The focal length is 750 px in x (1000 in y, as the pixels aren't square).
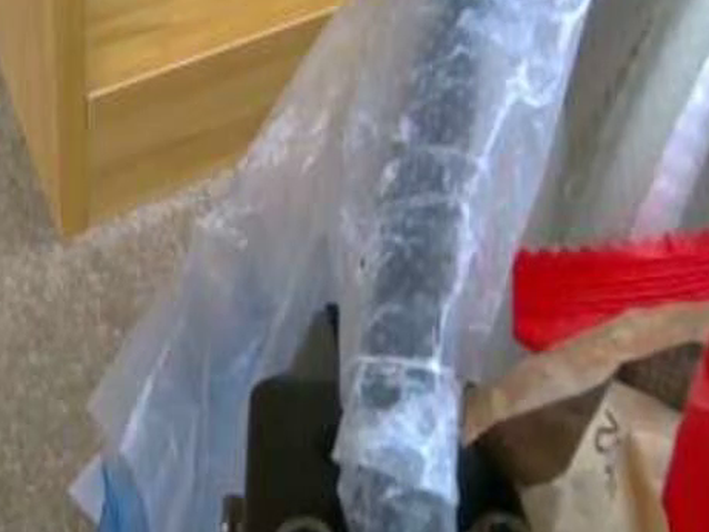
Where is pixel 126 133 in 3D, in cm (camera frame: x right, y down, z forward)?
(-11.4, -5.0, 37.6)

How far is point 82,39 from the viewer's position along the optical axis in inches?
12.50

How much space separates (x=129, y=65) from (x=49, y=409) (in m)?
0.137

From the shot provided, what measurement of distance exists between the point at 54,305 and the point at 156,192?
7.5 cm

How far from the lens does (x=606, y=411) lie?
0.116 meters

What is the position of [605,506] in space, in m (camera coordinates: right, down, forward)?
(0.037, 0.027, 0.113)

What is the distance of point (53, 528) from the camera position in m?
0.353

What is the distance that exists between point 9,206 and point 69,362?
0.077 m

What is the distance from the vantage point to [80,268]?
0.406 meters

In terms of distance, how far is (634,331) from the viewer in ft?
0.379

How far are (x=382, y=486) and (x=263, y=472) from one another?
2.1 cm

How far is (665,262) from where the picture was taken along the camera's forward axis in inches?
4.63

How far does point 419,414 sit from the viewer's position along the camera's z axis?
10.0 cm

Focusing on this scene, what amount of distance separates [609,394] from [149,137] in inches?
12.34

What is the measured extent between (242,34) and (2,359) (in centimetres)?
17.5

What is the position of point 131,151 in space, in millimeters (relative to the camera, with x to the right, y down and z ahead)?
(-115, -44, 388)

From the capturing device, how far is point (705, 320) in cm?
11.4

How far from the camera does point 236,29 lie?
38.2 cm
